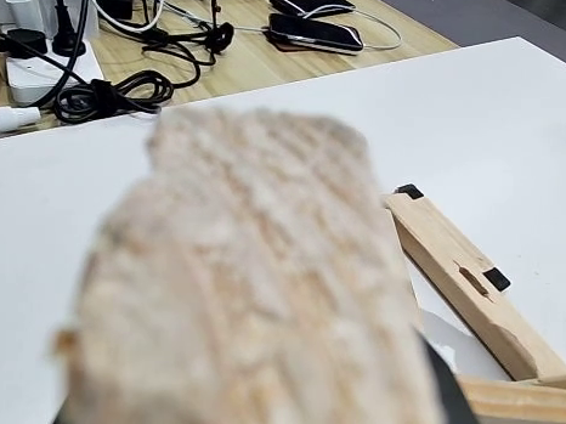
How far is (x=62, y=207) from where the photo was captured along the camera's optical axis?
287 millimetres

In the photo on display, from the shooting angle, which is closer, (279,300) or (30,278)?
(279,300)

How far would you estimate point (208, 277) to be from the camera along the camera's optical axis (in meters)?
0.079

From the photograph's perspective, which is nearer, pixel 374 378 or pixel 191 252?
pixel 374 378

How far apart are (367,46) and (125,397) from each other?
65.6 centimetres

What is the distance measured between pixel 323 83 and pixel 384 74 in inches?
4.22

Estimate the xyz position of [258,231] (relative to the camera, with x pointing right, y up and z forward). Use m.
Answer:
(-0.006, -0.005, 0.092)

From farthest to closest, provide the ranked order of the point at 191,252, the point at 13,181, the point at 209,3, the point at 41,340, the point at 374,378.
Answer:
the point at 209,3, the point at 13,181, the point at 41,340, the point at 191,252, the point at 374,378

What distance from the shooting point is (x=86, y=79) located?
376 mm

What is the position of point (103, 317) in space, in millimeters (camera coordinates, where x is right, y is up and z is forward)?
(-36, -21, 70)

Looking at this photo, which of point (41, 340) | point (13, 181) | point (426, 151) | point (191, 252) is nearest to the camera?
point (191, 252)

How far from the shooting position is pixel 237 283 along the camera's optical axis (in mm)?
79

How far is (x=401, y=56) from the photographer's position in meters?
0.621

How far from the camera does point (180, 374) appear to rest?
6.0cm

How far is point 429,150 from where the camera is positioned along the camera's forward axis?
0.454 metres

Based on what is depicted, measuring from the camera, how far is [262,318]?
0.073 m

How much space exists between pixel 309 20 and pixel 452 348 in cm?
52.7

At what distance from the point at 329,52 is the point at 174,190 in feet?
1.763

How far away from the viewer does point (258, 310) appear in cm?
7.5

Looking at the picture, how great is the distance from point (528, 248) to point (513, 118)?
253 mm

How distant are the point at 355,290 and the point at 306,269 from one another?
0.039 ft

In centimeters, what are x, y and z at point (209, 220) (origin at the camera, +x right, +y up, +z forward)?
(-1.9, -0.2, 9.6)

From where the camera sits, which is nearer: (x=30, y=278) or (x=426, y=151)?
(x=30, y=278)
